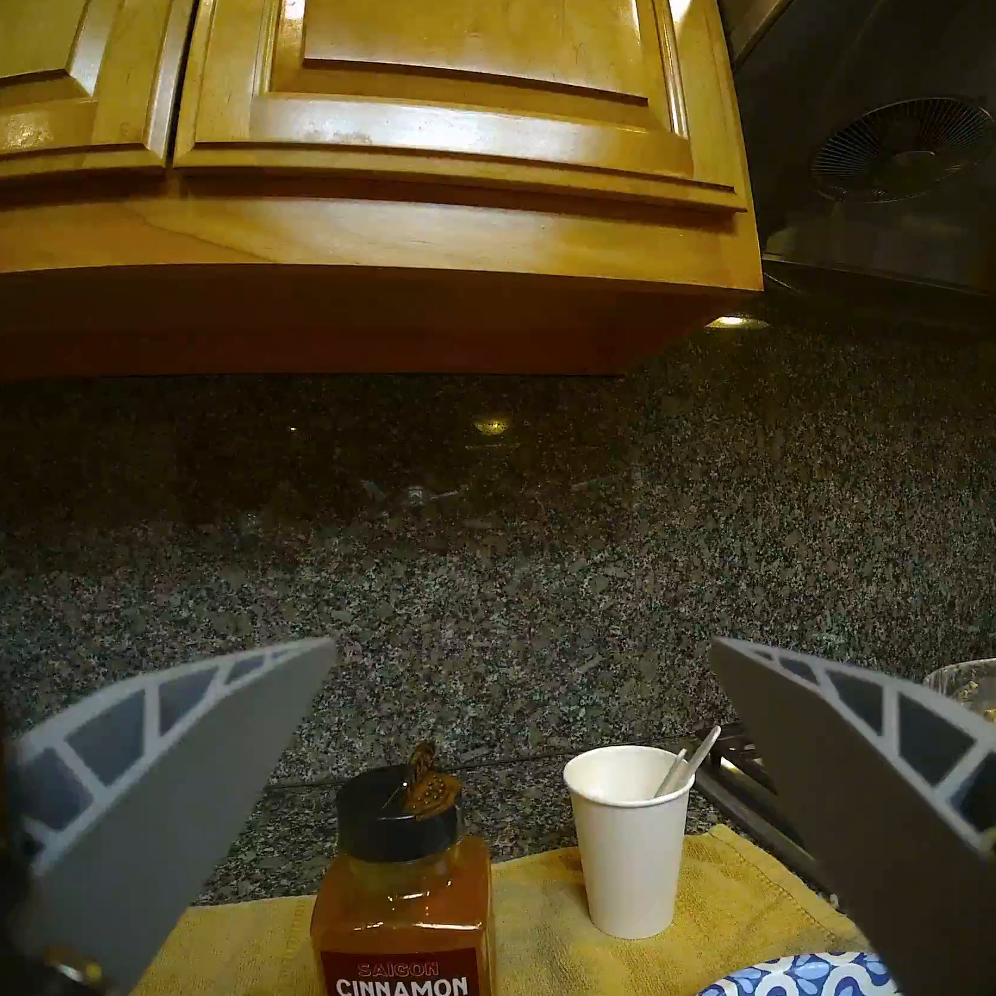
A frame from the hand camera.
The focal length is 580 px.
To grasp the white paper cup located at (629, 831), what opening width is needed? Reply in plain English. Side to side, the width of the white paper cup located at (629, 831) is about 6.8 centimetres.
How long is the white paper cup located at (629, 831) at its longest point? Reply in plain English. From one end to the other, the white paper cup located at (629, 831) is roughly 12.6 centimetres.
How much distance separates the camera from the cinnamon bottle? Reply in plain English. The cinnamon bottle has a depth from the camera of 21.1 centimetres.
